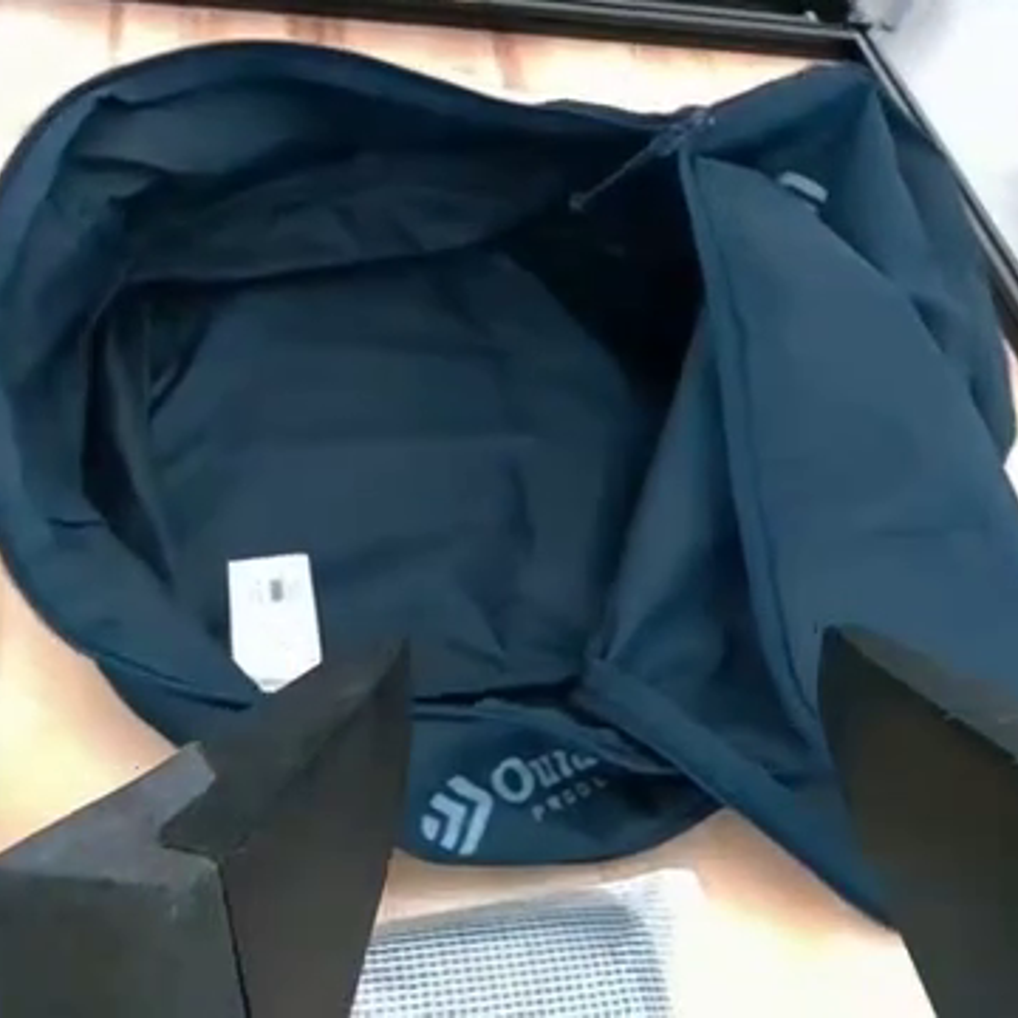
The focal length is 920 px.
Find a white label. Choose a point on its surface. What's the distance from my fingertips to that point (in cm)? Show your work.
Where the fingertips would meet: pixel (629, 672), depth ≈ 10.9 cm
White label: pixel (270, 612), depth ≈ 35.9 cm
Ahead = object depth - fingertip depth = 35.9 - 10.9 = 25.0 cm
Right of the fingertips ≈ -11.6 cm
Down from the fingertips ≈ 1.9 cm
Distance = sqrt(ahead^2 + right^2 + down^2) = sqrt(25.0^2 + (-11.6)^2 + 1.9^2) = 27.6 cm
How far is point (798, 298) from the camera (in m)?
0.344
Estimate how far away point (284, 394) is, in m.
0.416
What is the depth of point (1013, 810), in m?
0.070
